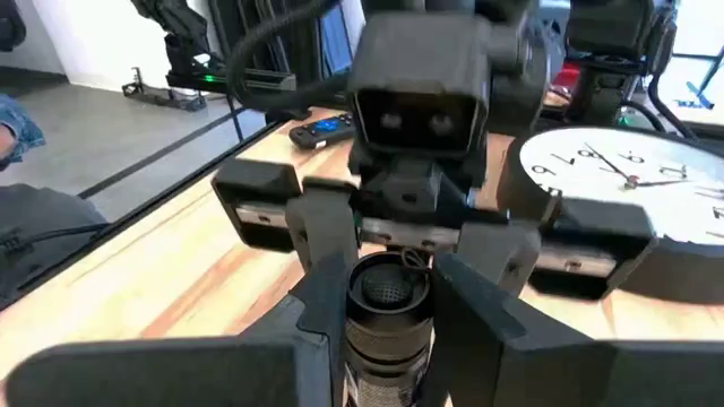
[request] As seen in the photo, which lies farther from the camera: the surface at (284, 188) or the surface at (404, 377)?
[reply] My answer is the surface at (284, 188).
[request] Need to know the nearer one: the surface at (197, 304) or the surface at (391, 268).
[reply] The surface at (391, 268), I think.
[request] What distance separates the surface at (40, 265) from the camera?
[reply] 11.0 inches or so.
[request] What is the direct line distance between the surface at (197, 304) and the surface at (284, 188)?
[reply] roughly 4.5 inches
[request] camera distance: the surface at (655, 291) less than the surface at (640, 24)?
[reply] yes
